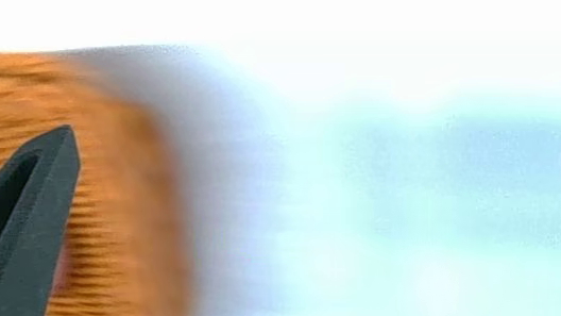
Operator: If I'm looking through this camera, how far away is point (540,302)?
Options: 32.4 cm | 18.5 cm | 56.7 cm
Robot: 32.4 cm
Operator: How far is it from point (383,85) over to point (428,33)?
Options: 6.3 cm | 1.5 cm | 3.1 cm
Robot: 3.1 cm
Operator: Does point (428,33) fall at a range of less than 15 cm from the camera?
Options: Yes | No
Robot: No
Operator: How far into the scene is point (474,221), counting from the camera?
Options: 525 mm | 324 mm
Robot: 324 mm
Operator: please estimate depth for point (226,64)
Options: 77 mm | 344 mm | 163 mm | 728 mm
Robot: 344 mm
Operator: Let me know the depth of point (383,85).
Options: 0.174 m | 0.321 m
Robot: 0.321 m
